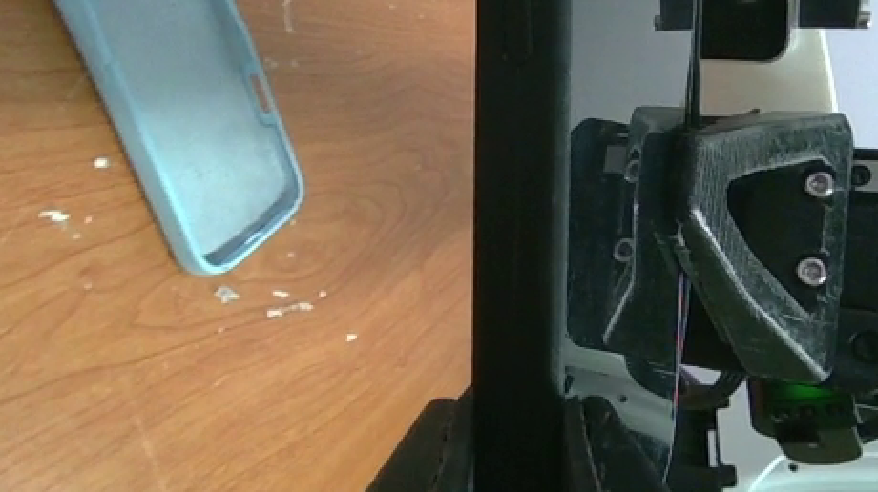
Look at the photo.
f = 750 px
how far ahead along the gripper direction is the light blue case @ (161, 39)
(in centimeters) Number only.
20.5
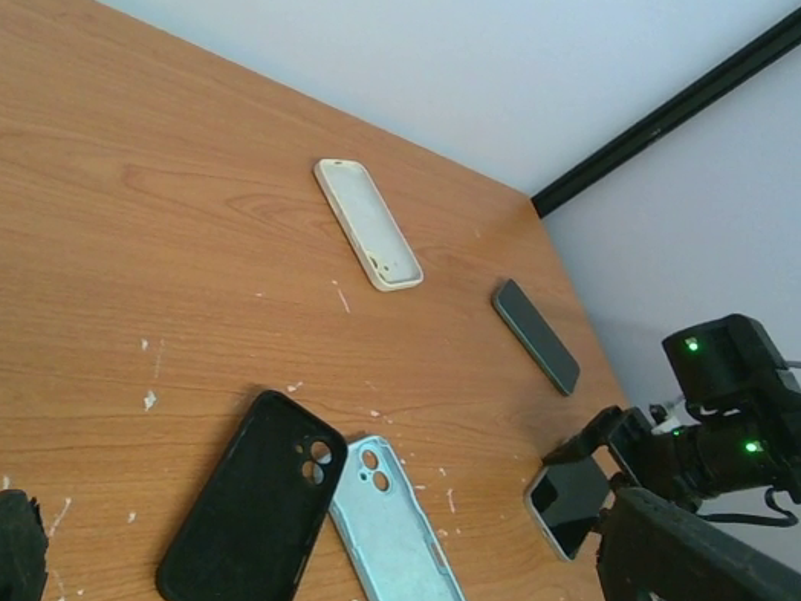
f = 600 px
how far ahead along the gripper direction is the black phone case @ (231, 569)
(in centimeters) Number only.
17.2
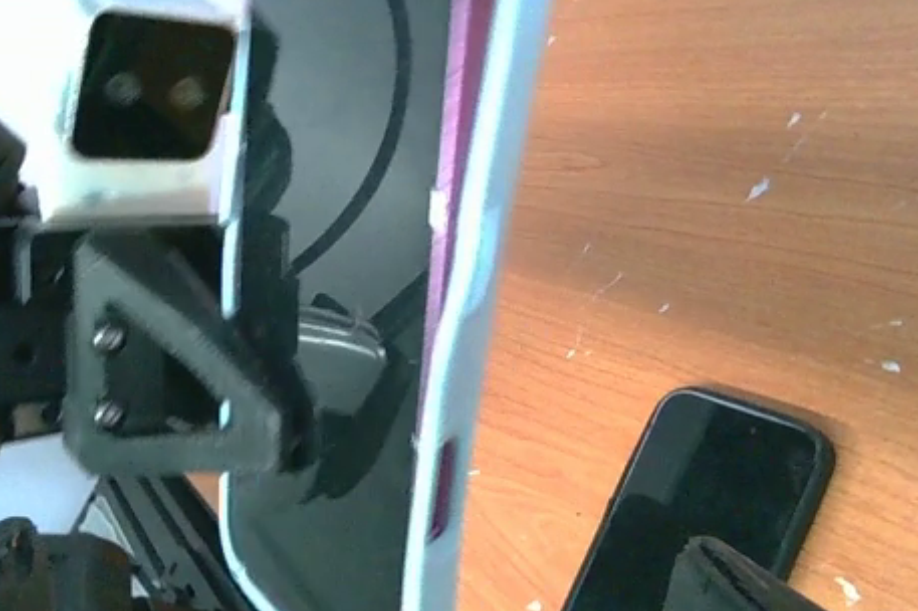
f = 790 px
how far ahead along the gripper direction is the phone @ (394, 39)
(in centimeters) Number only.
6.5
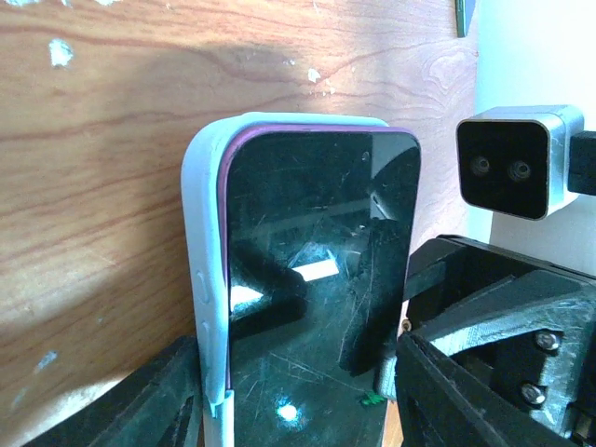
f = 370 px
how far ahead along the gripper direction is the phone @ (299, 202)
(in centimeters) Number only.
0.7
